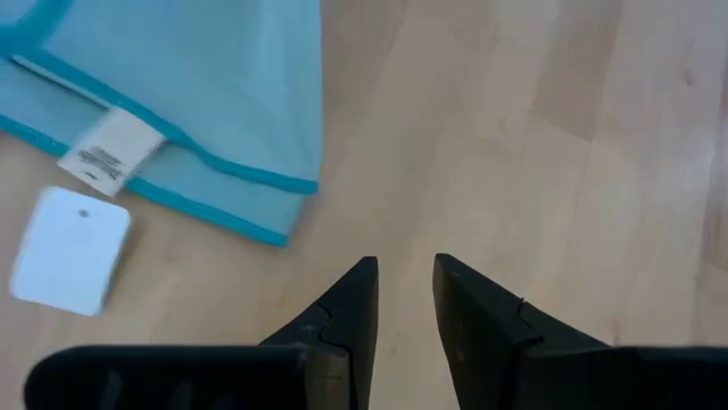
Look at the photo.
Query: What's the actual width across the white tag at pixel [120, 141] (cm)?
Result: Something like 3.7 centimeters.
